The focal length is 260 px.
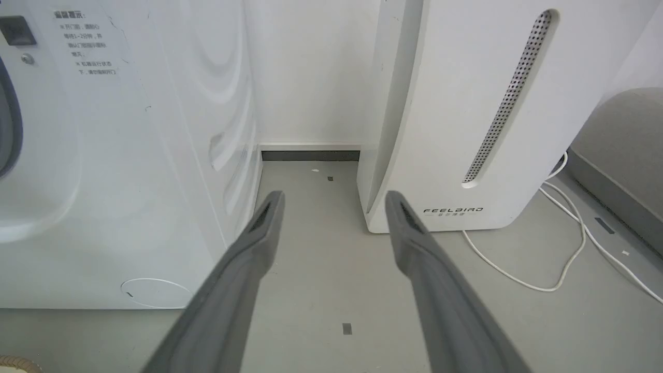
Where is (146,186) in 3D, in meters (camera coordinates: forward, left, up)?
(0.277, 0.202, -0.003)

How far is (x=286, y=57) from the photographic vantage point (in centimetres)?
69.6

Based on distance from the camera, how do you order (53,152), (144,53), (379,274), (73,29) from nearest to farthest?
1. (73,29)
2. (144,53)
3. (53,152)
4. (379,274)

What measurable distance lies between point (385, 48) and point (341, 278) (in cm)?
47.2

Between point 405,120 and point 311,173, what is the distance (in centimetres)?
47.9

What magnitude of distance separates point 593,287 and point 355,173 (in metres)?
0.673

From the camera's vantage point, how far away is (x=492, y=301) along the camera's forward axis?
0.534 m

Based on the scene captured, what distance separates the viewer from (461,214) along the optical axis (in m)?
0.616

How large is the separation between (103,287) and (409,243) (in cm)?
53.1

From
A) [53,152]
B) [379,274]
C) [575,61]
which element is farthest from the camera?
[379,274]

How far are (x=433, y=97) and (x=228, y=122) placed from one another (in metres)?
0.362

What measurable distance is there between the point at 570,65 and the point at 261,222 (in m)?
0.538

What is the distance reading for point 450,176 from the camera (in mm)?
521

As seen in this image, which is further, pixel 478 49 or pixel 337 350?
pixel 337 350

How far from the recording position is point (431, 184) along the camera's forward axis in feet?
1.757

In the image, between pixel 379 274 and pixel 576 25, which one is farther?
pixel 379 274

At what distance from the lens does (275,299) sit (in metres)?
0.523

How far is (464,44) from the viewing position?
35.4 centimetres

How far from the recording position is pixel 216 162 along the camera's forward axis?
40.4 centimetres

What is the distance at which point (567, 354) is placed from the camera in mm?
453

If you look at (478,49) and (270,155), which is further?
(270,155)

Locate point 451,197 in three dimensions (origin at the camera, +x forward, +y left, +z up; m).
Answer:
(0.567, -0.268, -0.029)

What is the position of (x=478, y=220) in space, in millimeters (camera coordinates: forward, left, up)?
(641, -374, -91)
